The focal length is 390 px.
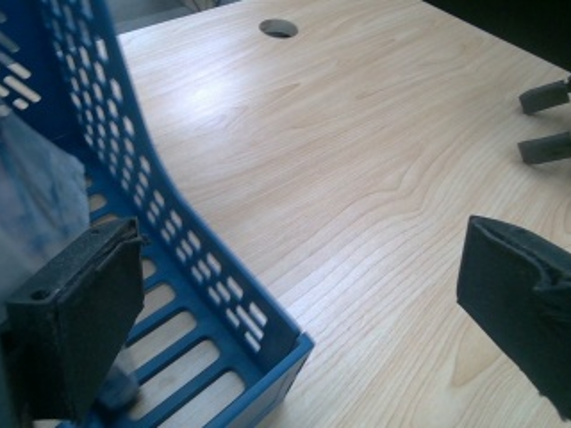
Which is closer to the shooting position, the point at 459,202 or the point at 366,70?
the point at 459,202

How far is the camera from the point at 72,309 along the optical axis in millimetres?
63

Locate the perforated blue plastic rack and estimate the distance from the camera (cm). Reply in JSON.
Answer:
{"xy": [184, 259], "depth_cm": 23.2}

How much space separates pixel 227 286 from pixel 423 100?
334 mm

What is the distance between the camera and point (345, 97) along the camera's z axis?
1.356 feet

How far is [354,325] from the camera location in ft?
0.841

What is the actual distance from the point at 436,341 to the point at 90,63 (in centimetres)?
26.4

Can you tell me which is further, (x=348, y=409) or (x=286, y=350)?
(x=348, y=409)

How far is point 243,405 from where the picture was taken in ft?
0.436

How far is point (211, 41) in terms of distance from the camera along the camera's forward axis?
44.8 cm

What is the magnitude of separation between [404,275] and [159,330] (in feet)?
0.568

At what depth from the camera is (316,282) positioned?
0.892ft

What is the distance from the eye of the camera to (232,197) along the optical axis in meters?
0.309

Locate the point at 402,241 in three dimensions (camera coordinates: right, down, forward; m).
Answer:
(0.089, 0.021, 0.305)

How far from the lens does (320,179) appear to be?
1.095 ft

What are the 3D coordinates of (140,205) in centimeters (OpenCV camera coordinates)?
(-9.9, -0.5, 25.7)

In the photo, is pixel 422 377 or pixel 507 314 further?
pixel 422 377

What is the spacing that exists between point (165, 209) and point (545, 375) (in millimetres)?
184
